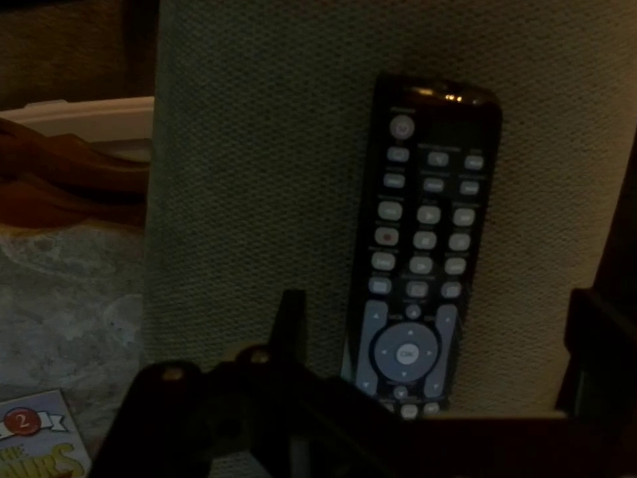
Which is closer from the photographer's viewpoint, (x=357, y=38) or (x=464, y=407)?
(x=357, y=38)

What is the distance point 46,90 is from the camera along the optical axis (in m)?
0.865

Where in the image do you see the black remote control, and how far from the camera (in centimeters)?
(428, 219), 17.5 centimeters

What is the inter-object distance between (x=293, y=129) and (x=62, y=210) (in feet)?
1.082

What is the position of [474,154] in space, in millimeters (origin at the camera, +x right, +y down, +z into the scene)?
(56, -30, 172)

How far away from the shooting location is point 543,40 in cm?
19.4

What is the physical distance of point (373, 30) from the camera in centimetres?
18.8

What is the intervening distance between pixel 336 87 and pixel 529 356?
0.529 ft

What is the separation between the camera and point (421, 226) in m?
0.176

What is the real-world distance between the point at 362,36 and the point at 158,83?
10.4 cm

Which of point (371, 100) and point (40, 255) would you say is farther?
point (40, 255)

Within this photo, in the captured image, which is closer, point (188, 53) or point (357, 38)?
point (357, 38)

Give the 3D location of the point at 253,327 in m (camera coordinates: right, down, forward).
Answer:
(-0.029, 0.040, 0.223)

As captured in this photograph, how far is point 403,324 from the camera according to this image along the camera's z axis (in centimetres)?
18.5

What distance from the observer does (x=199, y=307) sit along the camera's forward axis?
9.17 inches

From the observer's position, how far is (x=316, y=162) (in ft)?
0.659

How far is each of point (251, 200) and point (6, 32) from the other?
858 millimetres

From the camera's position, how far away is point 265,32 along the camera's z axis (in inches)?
7.72

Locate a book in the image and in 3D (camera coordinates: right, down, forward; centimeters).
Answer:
(7, 439), at (-24.1, 15.6, 39.4)
